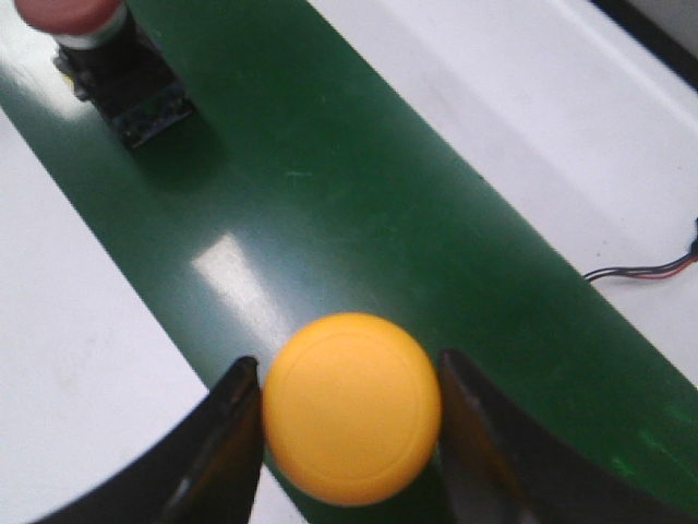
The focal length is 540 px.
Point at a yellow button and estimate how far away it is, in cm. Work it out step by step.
Location: (352, 403)
Endpoints: (263, 409), (440, 409)
Apparent size = 440 - 263 = 177 px
Physical size ≈ 3.5 cm
Distance from the camera = focal length × physical size / apparent size = 540 × 3.5 / 177 = 10.7 cm
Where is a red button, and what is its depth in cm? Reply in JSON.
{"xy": [57, 16], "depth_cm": 17.7}
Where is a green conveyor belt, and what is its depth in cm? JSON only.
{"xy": [307, 199], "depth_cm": 23.9}
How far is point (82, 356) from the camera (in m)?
0.286
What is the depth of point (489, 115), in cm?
33.0
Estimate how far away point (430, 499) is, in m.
0.200
